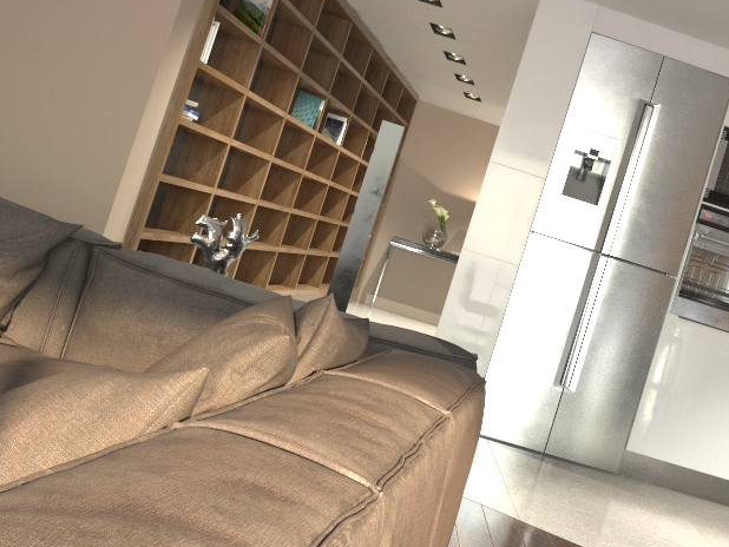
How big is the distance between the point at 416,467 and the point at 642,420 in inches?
177

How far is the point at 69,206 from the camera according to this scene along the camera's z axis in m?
5.38

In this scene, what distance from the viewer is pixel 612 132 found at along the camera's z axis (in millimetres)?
5667

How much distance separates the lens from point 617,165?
567 centimetres

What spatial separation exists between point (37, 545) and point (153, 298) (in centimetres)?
204

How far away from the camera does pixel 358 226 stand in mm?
3280

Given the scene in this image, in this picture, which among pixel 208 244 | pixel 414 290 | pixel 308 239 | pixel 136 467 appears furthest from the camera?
pixel 414 290

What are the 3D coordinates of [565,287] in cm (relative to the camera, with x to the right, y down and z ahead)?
(111, 8, 571)

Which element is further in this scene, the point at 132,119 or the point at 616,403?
the point at 616,403

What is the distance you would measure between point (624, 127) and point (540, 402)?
161cm

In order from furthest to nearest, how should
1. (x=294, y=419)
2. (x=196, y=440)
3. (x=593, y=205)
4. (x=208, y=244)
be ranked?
(x=593, y=205) > (x=208, y=244) > (x=294, y=419) > (x=196, y=440)

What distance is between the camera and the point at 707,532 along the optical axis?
16.1 feet

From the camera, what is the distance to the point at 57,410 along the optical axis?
55.9 inches

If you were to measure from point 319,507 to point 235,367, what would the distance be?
23.8 inches

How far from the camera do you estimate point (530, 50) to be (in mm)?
5668

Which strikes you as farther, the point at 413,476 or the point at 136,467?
the point at 413,476

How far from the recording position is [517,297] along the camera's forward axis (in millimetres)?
5741

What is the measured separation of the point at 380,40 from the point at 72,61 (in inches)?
165

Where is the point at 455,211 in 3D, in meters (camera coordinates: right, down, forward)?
(1.09, -0.74, 12.37)

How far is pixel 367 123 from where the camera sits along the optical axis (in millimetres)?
10114

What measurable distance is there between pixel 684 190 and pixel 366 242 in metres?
3.02

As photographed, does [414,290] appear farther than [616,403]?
Yes

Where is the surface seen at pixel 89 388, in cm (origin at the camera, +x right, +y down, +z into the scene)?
(-35, 15, 144)
